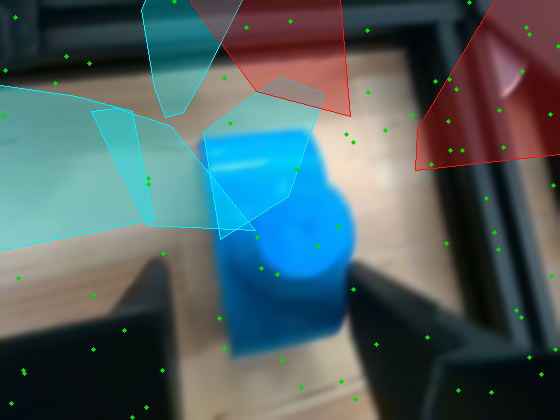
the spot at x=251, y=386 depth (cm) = 12.8
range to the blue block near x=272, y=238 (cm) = 8.0
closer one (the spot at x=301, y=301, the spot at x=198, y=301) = spot at x=301, y=301
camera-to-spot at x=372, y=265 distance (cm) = 14.3
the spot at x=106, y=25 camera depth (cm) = 11.2
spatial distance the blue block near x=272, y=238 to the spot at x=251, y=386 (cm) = 7.2
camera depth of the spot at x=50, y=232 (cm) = 11.9
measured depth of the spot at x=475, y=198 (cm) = 13.8
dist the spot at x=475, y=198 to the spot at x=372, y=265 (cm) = 4.3
